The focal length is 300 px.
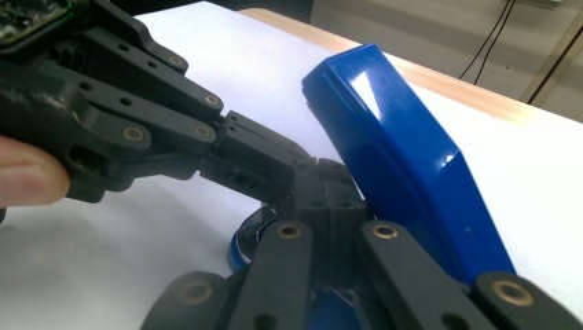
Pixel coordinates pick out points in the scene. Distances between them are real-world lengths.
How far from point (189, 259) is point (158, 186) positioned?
0.172 ft

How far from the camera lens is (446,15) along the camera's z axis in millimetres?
1134

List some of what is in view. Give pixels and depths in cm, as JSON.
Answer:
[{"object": "raised blue lid", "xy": [400, 157], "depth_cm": 6.9}]

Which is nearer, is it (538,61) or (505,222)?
(505,222)

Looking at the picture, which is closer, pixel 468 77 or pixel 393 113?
pixel 393 113

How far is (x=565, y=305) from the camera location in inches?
5.23

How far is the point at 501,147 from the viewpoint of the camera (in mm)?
215

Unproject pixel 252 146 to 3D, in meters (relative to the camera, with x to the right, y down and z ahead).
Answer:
(-0.014, -0.006, 0.106)

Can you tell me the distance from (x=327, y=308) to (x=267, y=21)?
435 millimetres

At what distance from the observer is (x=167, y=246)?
0.466 ft

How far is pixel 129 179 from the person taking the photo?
88mm

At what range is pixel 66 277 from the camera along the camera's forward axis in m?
0.129

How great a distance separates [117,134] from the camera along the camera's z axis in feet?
0.255

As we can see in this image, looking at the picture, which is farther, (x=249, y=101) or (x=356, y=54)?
(x=249, y=101)

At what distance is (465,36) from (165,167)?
1338 mm

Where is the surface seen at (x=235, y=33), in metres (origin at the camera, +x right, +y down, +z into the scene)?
(-0.064, -0.151, 0.344)

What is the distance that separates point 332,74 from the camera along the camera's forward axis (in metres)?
0.074

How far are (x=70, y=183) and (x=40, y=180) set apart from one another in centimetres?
1.9
